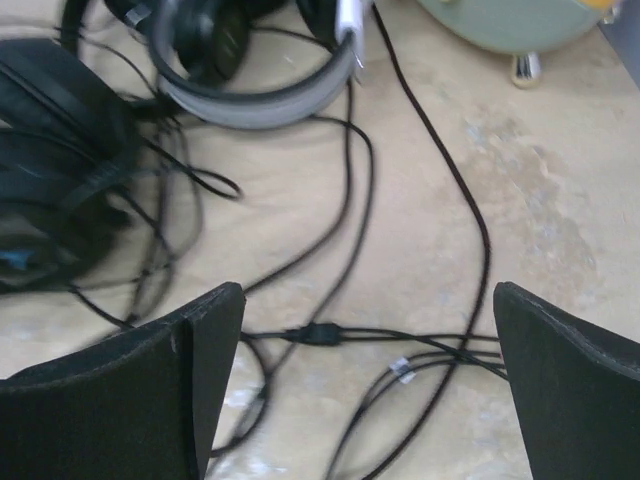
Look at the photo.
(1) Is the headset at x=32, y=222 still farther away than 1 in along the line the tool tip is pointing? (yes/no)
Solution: Yes.
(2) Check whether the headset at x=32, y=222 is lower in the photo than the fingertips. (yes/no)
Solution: No.
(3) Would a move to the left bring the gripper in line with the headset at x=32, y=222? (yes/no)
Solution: Yes.
